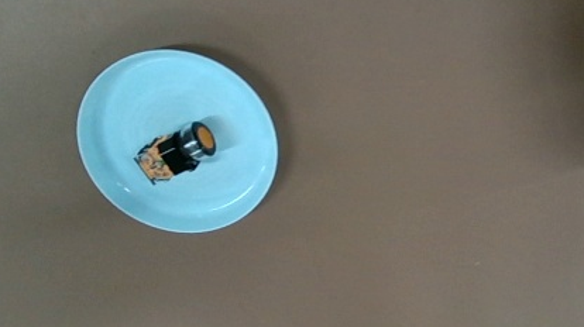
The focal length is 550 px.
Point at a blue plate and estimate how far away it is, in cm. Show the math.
Pixel: (154, 92)
Endpoints: (78, 140), (275, 140)
Size in pixels = 275 - 78 = 197 px
Actual size ~ 18.6 cm
Distance from the camera = focal length * actual size / size in pixels = 550 * 18.6 / 197 = 51.9 cm
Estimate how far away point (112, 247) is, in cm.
58.1
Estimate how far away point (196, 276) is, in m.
0.598
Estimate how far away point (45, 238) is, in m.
0.576
